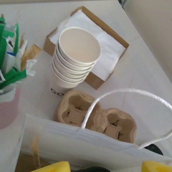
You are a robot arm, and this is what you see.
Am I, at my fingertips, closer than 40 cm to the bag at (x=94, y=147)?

Yes.

